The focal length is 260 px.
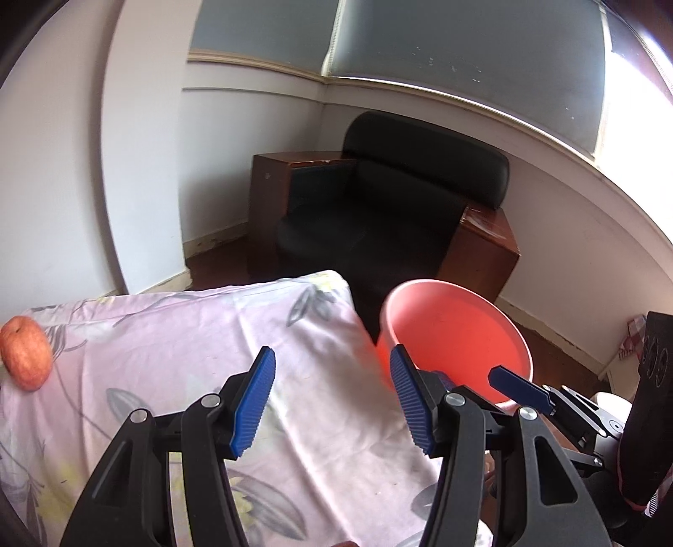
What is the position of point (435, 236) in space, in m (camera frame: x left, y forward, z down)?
(-0.421, 1.018, -0.207)

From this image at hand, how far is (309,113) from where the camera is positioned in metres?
1.315

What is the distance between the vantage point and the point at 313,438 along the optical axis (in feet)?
0.657

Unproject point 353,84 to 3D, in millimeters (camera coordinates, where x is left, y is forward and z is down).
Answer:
(-108, 1135, -1131)

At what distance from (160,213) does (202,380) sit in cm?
78.0

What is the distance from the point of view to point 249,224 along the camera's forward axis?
3.198 feet

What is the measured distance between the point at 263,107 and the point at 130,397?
4.437 feet

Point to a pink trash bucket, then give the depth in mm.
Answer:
(456, 332), 396 mm

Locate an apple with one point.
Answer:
[25, 353]

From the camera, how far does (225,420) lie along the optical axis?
6.9 centimetres

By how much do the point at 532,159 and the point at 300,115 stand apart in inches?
49.94

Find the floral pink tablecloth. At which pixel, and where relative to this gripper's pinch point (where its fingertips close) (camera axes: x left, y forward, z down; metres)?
(189, 349), offset (0.156, 0.112, 0.034)

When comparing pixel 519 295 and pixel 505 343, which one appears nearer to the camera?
pixel 505 343

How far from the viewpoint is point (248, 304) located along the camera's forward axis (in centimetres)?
30.5

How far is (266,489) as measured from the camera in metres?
0.153

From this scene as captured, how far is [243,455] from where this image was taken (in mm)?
174

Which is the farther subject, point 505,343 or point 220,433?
point 505,343

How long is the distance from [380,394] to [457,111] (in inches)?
51.00

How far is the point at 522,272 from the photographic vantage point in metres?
1.115

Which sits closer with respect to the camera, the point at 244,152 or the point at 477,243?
the point at 477,243
